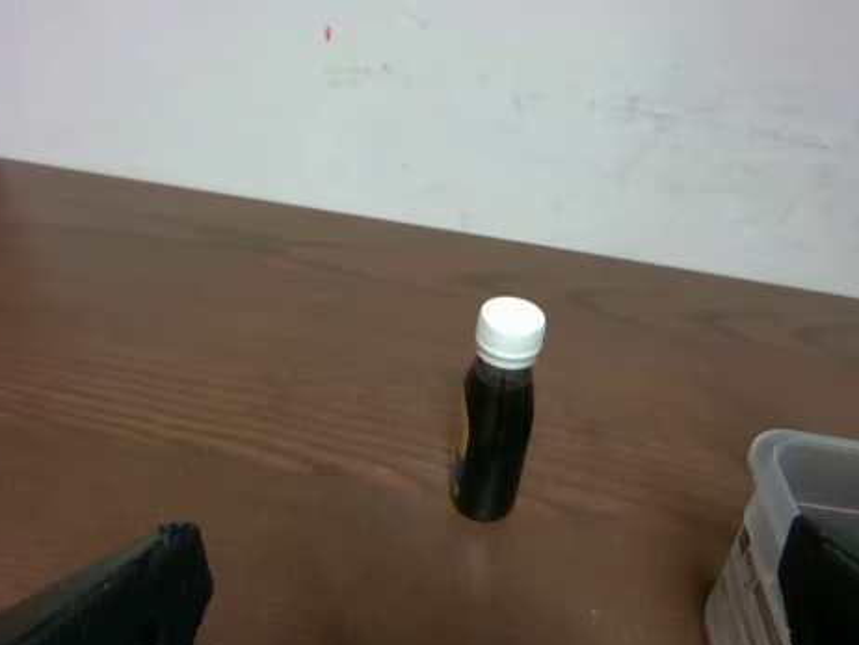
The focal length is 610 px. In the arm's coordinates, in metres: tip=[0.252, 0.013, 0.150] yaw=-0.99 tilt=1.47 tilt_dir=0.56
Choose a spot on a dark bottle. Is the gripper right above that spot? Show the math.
Dark bottle: at (499, 419)
Spot straight below the gripper: below the picture
Offset right in the picture ≈ 0.024 m
Offset up in the picture ≈ 0.151 m
Picture right, in the arm's axes = (cos(yaw), sin(yaw)) = (cos(-0.99), sin(-0.99)) = (0.549, -0.836)
Picture up, in the arm's axes = (-sin(yaw), cos(yaw)) = (0.836, 0.549)
Move = offset right × picture right + offset up × picture up = 0.024 × (0.549, -0.836) + 0.151 × (0.836, 0.549) = (0.139, 0.063) m
Target = tip + move = (0.252, 0.013) + (0.139, 0.063) = (0.391, 0.076) m
Length of the move = √(0.139² + 0.063²) = 0.153 m
Lined up (within 0.02 m)? 0.153 ≥ 0.02, so no
